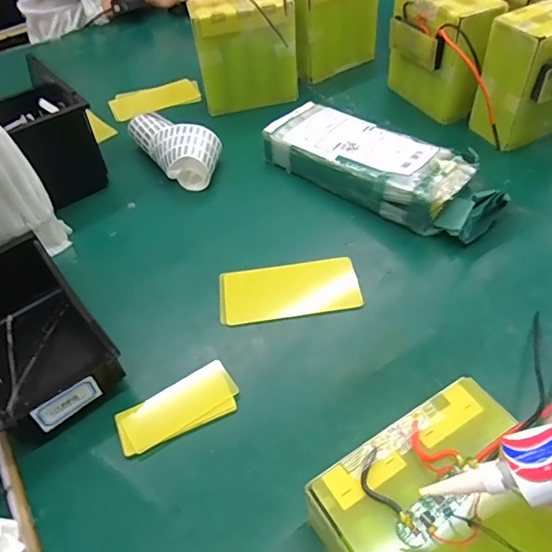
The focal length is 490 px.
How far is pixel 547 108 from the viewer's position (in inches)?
23.66

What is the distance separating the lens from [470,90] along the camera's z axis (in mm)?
646

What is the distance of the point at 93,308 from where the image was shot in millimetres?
522

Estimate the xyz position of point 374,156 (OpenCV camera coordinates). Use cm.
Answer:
(11.6, -14.0, 57.6)

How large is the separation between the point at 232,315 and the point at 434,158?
11.68 inches

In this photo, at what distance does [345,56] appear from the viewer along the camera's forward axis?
0.813 meters

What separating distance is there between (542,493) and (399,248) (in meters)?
0.358

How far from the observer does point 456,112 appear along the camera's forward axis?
67.6 cm

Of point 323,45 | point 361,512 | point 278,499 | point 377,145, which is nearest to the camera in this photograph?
point 361,512

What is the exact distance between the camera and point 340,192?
60.4 cm

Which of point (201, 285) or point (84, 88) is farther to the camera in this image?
point (84, 88)

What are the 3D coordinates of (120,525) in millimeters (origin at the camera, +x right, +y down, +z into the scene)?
(-116, 186, 366)

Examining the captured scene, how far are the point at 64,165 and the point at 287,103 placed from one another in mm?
344

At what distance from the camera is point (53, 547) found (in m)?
0.363

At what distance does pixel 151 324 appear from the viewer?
50.5cm

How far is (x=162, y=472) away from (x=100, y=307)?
0.674 ft

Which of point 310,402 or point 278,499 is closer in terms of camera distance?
point 278,499

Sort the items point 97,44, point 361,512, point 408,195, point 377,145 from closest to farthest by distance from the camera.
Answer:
1. point 361,512
2. point 408,195
3. point 377,145
4. point 97,44

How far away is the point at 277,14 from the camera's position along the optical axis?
2.165ft

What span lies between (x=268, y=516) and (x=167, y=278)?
0.278m

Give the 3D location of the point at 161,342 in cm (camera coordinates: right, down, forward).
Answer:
(-11.5, 6.6, 48.8)

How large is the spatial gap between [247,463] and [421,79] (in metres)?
0.564

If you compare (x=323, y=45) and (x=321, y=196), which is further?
(x=323, y=45)
